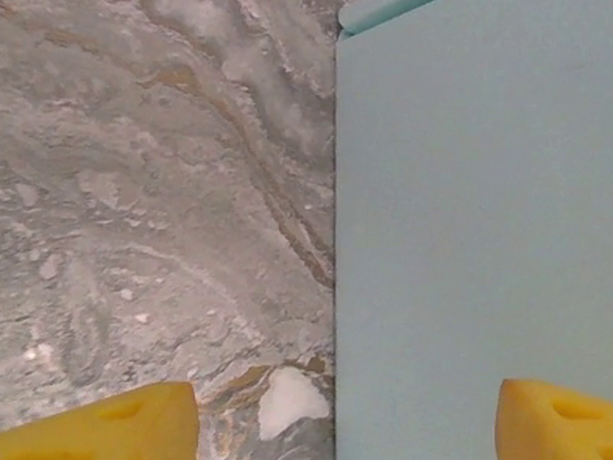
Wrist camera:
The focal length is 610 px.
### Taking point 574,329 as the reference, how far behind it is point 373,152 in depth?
About 4.8 cm.

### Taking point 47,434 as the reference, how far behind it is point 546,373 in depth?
About 4.4 cm.

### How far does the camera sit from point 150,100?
About 15.2 cm.

